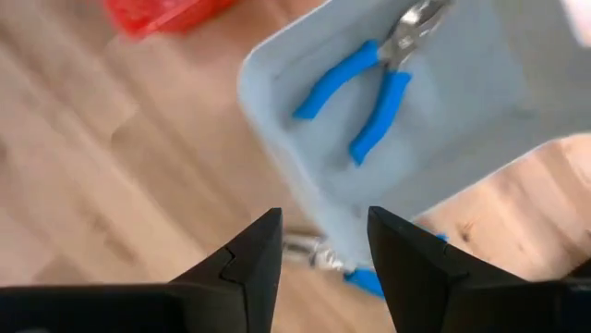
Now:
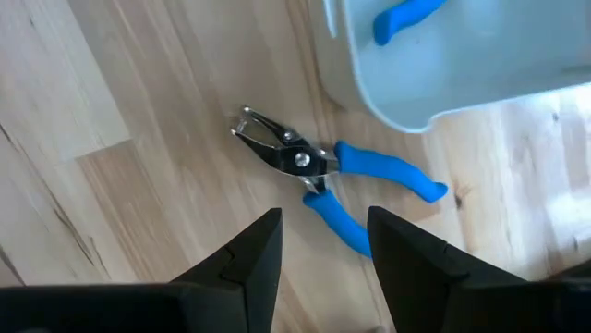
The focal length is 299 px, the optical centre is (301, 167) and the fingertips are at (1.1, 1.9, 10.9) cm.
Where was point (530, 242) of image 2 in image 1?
[543, 246]
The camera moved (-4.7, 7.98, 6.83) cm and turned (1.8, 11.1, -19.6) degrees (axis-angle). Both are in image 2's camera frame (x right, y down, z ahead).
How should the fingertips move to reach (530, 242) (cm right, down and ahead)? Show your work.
Match in image 1: (543, 246)
Lens distortion: small
With the camera's turn undone = (543, 246) rotated by (-1.8, -11.1, 19.6) degrees = (426, 306)
Shift in x = 426 - 530 = -104 px
Pixels from centre = 426 - 301 = 125 px
Depth = (focal length × move right - pixels from centre × move ahead) / shift = (299 × (-4.7) - 125 × 6.83) / (-104) = (-1405.3 - 853.75) / (-104) = -2259.05 / (-104) = 21.7 cm
Right of the camera ≈ 16.8 cm
Down from the camera ≈ 5.5 cm
Offset = (right, down, depth) - fingertips = (16.8, 5.5, 21.7) - (1.1, 1.9, 10.9) = (15.7, 3.6, 10.8) cm
Is that point where the fingertips would close? no
